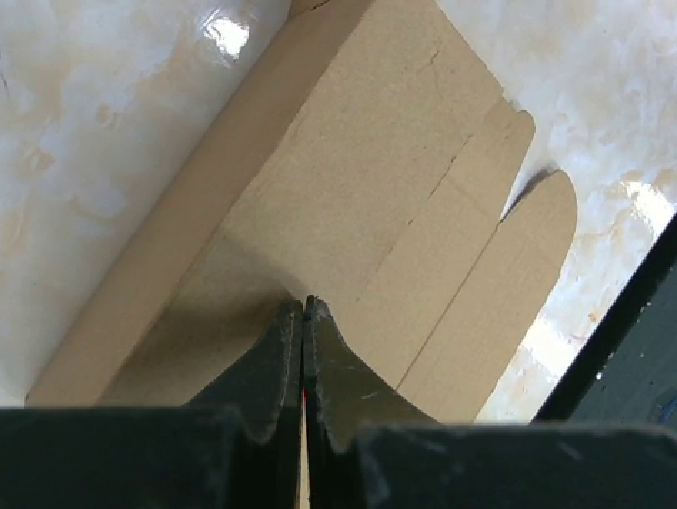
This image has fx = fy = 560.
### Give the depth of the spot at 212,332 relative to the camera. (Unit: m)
0.140 m

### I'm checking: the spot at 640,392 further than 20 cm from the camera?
Yes

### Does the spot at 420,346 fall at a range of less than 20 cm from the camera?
No

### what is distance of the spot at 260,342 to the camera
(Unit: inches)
4.4 in

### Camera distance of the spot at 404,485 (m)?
0.032 m

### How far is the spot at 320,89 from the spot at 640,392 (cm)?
30.2 cm

